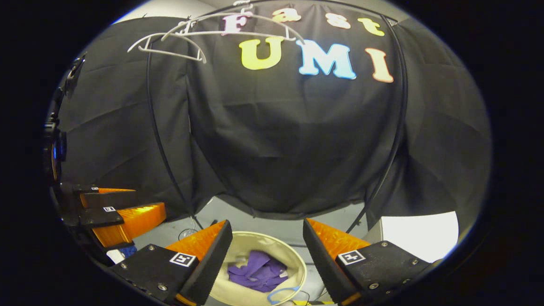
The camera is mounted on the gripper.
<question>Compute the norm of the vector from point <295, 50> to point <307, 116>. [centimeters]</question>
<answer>47.1</answer>
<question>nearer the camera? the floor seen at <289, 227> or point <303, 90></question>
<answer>point <303, 90></answer>
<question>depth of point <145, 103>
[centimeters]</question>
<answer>62.5</answer>
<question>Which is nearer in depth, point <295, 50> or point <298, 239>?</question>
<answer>point <295, 50></answer>
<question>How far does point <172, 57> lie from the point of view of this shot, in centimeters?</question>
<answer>71.4</answer>
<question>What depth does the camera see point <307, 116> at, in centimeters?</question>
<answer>77.6</answer>
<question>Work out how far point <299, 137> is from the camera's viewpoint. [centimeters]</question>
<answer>83.4</answer>
